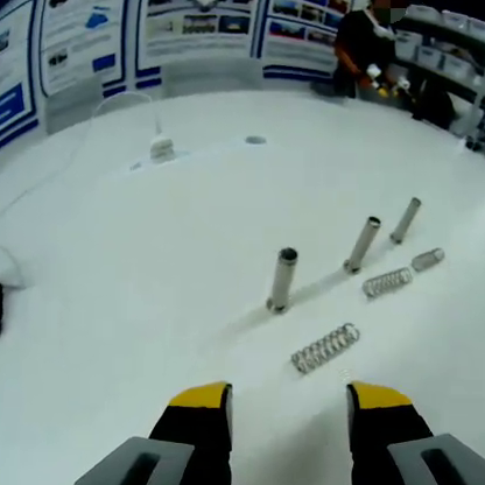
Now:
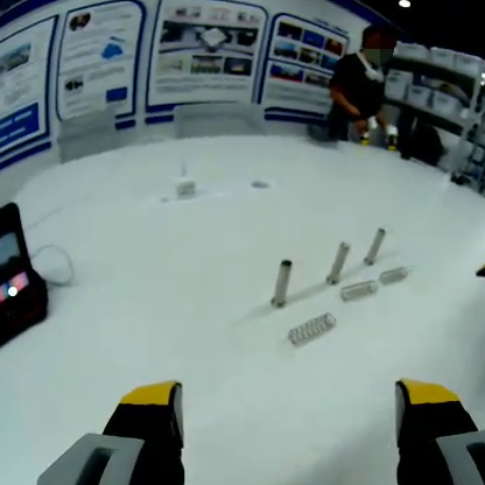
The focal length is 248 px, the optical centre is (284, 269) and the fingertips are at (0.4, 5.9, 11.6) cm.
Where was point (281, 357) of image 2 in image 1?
[285, 389]
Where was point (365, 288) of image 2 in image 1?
[396, 279]
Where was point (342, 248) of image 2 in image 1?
[370, 224]
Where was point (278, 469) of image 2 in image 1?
out of view
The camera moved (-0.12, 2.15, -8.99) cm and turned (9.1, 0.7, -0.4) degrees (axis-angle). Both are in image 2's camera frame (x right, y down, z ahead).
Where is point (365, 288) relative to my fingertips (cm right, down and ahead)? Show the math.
Match in image 1: (396, 279)
Lens distortion: small
Corrected for the turn = (396, 279) rotated by (-9.1, -0.7, 0.4) degrees = (394, 320)
Disparity in y = 320 - 288 = 32 px
Pixels from centre = 320 - 269 = 51 px
Depth = (focal length * move down - pixels from centre * move ahead) / disparity = (248 * 2.15 - 51 * (-8.99)) / 32 = (533.2 - (-458.49)) / 32 = 991.69 / 32 = 31.0 cm
Right of the camera: about 10.5 cm
Down from the camera: about 2.5 cm
From the fingertips = (right, down, depth) - fingertips = (10.5, 2.5, 31.0) - (0.4, 5.9, 11.6) = (10.1, -3.4, 19.4) cm
Would closing now pinch that exact spot? no
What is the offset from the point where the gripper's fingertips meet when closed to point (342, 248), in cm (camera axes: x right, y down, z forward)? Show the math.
Match in image 1: (370, 224)
Lens distortion: too large to triangulate
Depth by eye: about 28.0 cm
Right of the camera = (x - centre x) * depth / focal length = (342 - 284) * 28.0 / 248 = 6.5 cm
Down from the camera = (y - centre y) * depth / focal length = (248 - 269) * 28.0 / 248 = -2.4 cm
From the fingertips = (right, down, depth) - fingertips = (6.5, -2.4, 28.0) - (0.4, 5.9, 11.6) = (6.1, -8.3, 16.4) cm
Would closing now pinch that exact spot? no
